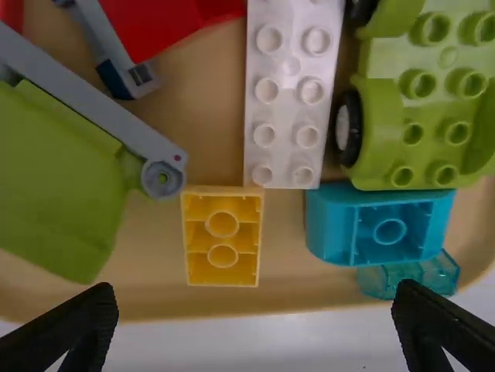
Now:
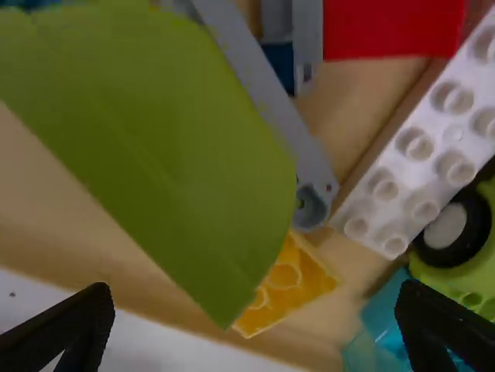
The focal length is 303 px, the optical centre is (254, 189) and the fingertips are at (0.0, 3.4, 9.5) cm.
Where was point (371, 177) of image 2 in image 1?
[249, 129]
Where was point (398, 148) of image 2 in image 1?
[253, 97]
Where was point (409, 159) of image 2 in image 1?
[265, 101]
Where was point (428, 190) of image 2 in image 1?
[301, 116]
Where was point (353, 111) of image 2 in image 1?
[212, 88]
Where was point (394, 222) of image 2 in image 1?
[291, 157]
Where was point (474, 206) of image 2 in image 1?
[349, 101]
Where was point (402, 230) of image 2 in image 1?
[303, 160]
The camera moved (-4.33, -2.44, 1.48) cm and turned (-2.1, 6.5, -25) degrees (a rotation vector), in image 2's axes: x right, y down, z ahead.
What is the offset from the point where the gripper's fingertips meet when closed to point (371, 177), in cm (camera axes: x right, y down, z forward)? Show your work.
In image 1: (249, 129)
Lens distortion: small
Corrected for the turn = (249, 129) rotated by (2.1, -6.5, 25) degrees = (244, 114)
Parallax in x = 244 - 371 = -127 px
Pixels from centre = 244 - 254 = -10 px
Depth = (focal length * move right - pixels from centre * move ahead) / parallax = (303 * (-4.33) - (-10) * 1.48) / (-127) = (-1311.99 - (-14.8)) / (-127) = -1297.19 / (-127) = 10.2 cm
Right of the camera = (x - centre x) * depth / focal length = (371 - 254) * 10.2 / 303 = 3.9 cm
Down from the camera = (y - centre y) * depth / focal length = (177 - 189) * 10.2 / 303 = -0.4 cm
Offset = (right, down, depth) - fingertips = (3.9, -0.4, 10.2) - (0.0, 3.4, 9.5) = (3.9, -3.8, 0.7) cm
Between the fingers? no
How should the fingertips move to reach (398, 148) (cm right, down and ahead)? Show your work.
In image 1: (253, 97)
Lens distortion: small
Corrected for the turn = (253, 97) rotated by (2.1, -6.5, 25) degrees = (261, 86)
Parallax in x = 261 - 398 = -137 px
Pixels from centre = 261 - 254 = 7 px
Depth = (focal length * move right - pixels from centre * move ahead) / parallax = (303 * (-4.33) - 7 * 1.48) / (-137) = (-1311.99 - 10.36) / (-137) = -1322.35 / (-137) = 9.7 cm
Right of the camera = (x - centre x) * depth / focal length = (398 - 254) * 9.7 / 303 = 4.6 cm
Down from the camera = (y - centre y) * depth / focal length = (148 - 189) * 9.7 / 303 = -1.3 cm
Offset = (right, down, depth) - fingertips = (4.6, -1.3, 9.7) - (0.0, 3.4, 9.5) = (4.6, -4.7, 0.2) cm
Between the fingers? no
